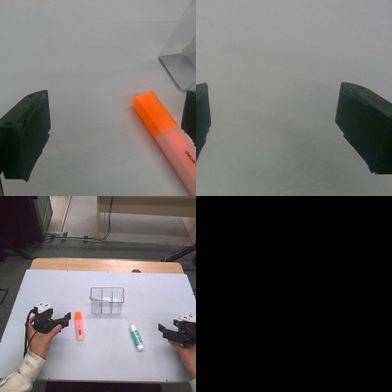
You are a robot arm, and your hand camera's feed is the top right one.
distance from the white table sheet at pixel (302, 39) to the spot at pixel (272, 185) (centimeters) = 13
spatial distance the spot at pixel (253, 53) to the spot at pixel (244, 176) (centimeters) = 11
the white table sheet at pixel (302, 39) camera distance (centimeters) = 18
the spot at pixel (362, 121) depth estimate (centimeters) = 9
